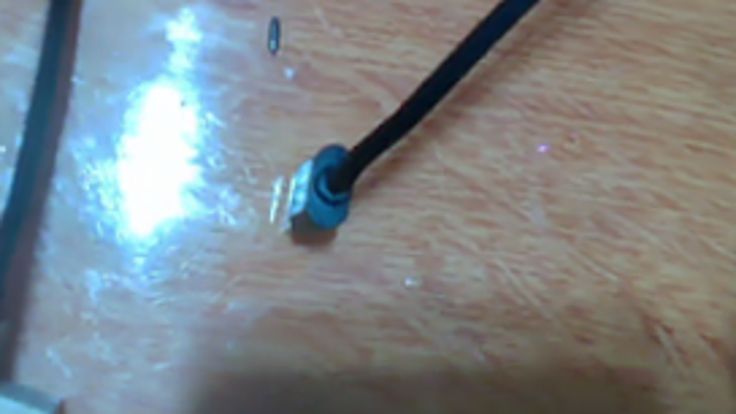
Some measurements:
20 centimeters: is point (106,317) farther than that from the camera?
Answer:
Yes
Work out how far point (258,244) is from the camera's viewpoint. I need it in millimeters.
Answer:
Roughly 286 millimeters.
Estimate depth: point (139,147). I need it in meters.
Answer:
The depth is 0.28 meters.
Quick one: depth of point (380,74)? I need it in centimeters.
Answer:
Point (380,74) sits about 29 centimeters away.
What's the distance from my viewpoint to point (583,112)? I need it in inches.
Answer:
Around 12 inches.
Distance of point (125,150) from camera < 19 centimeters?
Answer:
No
